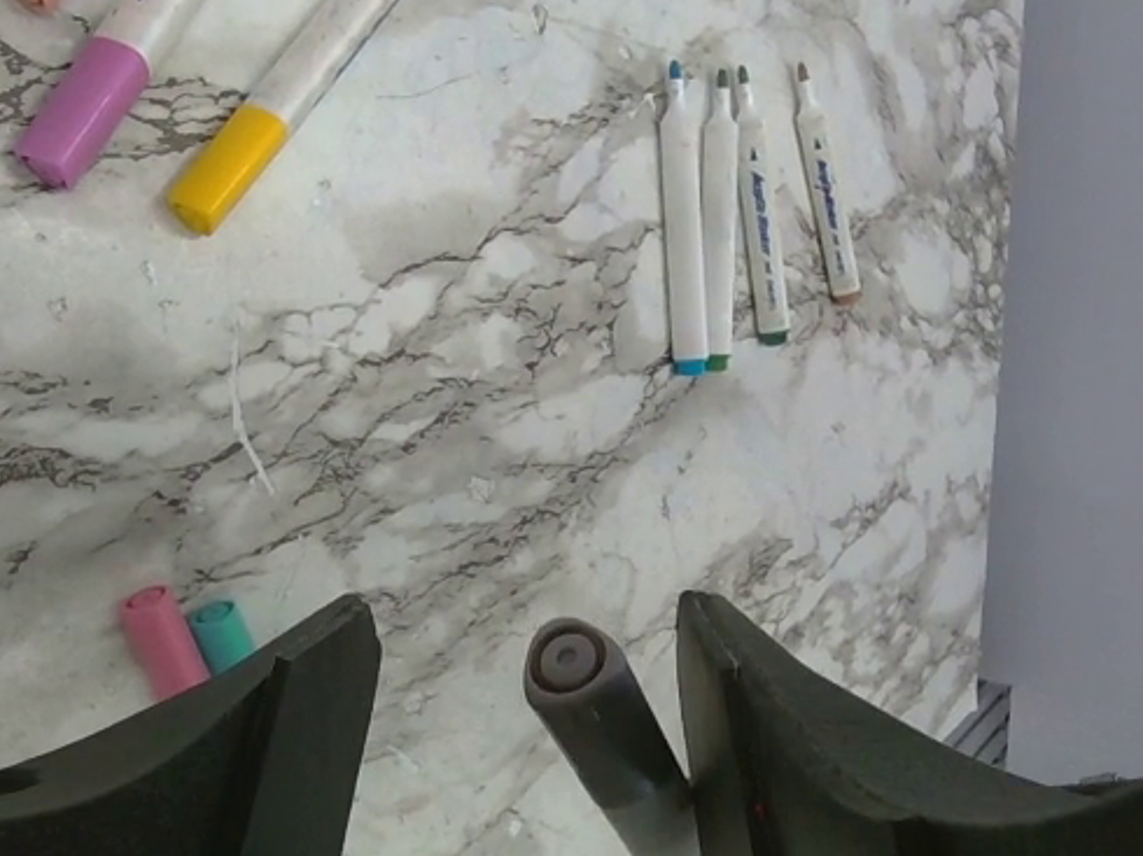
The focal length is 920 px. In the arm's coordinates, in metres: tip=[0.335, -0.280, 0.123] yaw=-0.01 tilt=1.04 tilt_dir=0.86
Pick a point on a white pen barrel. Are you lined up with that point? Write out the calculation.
White pen barrel: at (330, 50)
Spot straight below the gripper: (205, 532)
Error right in the picture ~ 0.031 m
Error up in the picture ~ 0.113 m
Picture right, in the arm's axes = (cos(yaw), sin(yaw)) = (cos(-0.01), sin(-0.01)) = (1.000, -0.010)
Picture up, in the arm's axes = (-sin(yaw), cos(yaw)) = (0.010, 1.000)
Move = error right * picture right + error up * picture up = 0.031 * (1.000, -0.010) + 0.113 * (0.010, 1.000) = (0.032, 0.113) m
New position = tip + move = (0.335, -0.280) + (0.032, 0.113) = (0.367, -0.167) m
Length of the move = sqrt(0.032**2 + 0.113**2) = 0.117 m
Lined up (within 0.02 m)? 0.117 >= 0.02, so no
